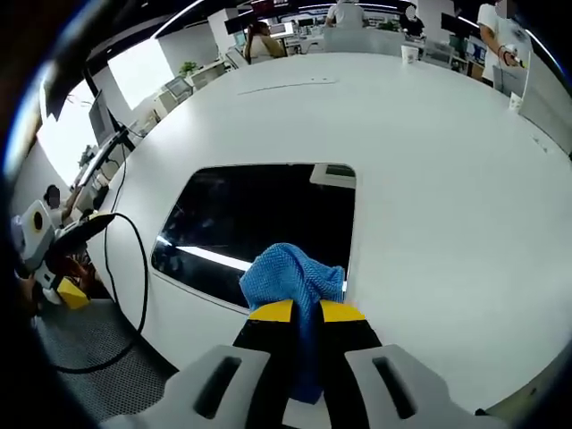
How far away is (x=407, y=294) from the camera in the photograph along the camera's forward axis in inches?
4.63

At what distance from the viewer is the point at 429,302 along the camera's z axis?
109mm

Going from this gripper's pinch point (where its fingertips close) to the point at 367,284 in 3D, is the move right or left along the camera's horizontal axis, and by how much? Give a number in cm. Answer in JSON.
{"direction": "right", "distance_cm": 4.3}

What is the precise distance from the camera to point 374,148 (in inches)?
8.10

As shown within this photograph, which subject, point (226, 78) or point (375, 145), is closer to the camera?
point (375, 145)

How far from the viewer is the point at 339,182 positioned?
0.594ft

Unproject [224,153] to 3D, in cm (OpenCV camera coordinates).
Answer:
(-11.1, -10.1, 26.8)

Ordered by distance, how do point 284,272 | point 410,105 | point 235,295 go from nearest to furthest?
point 284,272 < point 235,295 < point 410,105

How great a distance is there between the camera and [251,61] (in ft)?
4.662

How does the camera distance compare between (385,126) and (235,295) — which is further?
(385,126)

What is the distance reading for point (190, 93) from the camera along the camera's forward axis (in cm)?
224.7

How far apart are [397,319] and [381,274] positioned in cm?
3.9

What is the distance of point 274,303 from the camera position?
97 millimetres

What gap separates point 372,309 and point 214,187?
21.6 centimetres

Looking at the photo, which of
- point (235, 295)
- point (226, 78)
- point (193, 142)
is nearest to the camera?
point (235, 295)

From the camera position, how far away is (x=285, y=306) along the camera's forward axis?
3.72 inches

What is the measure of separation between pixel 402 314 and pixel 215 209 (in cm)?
20.8

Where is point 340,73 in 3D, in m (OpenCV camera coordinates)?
(0.127, -0.416, 0.414)

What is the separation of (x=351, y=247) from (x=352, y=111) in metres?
0.241

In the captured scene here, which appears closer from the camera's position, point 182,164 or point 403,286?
point 403,286

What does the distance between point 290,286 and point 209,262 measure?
97 millimetres

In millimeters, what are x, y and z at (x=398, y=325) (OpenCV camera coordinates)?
(76, 80, 107)

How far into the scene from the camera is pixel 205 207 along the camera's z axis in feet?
0.670

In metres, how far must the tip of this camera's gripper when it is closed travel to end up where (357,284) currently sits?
0.036

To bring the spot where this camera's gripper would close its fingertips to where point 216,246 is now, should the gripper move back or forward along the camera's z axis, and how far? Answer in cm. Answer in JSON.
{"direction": "forward", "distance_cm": 4.4}

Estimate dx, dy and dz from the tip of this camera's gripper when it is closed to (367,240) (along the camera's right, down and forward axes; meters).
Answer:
(0.048, -0.036, 0.019)

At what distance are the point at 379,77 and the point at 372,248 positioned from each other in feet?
1.619
